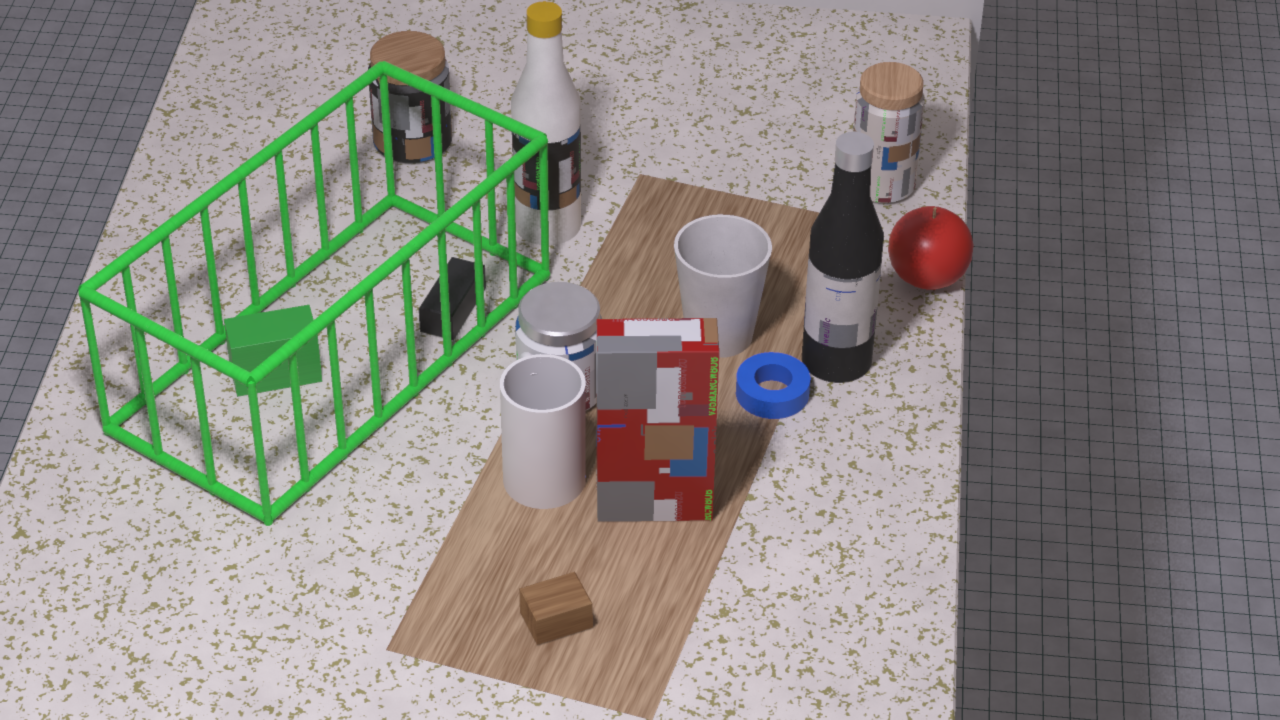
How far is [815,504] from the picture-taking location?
208.4cm

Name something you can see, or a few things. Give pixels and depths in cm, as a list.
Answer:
- block [556, 608]: 195.9 cm

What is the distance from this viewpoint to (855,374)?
86.11 inches

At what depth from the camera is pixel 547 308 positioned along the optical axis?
83.12 inches

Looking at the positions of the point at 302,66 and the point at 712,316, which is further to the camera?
the point at 302,66

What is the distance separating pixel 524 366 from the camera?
205.3 cm

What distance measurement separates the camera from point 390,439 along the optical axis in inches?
84.01

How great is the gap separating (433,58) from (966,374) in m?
1.31

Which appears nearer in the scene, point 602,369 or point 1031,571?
point 602,369

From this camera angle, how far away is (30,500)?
207.8 centimetres

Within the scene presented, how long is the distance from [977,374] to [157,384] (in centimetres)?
155.2

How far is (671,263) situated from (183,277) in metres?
0.43

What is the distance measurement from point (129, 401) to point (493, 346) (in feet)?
1.01

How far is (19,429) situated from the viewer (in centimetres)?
336.4

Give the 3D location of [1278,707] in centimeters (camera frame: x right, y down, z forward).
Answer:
(74.7, 40.6, 304.4)

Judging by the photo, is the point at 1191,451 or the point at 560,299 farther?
the point at 1191,451

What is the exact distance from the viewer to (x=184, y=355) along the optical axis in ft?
7.14

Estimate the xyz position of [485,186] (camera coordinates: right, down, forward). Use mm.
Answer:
(-126, -142, 2127)
